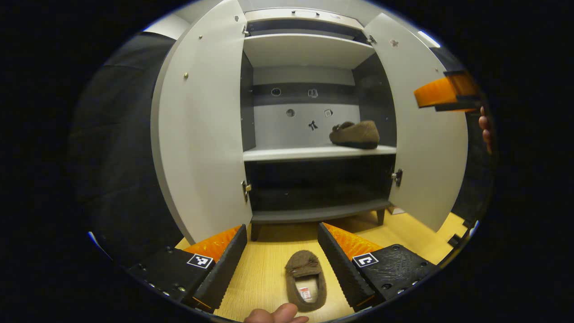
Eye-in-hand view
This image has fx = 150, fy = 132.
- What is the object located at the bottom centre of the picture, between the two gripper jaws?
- It is a brown shoe.
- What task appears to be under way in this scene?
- Placing shoes in a cabinet.
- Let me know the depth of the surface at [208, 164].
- 20.4 cm.
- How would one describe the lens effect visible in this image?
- Wide-angle fisheye distortion with dark corners.
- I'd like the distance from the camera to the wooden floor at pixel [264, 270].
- 29.7 cm.
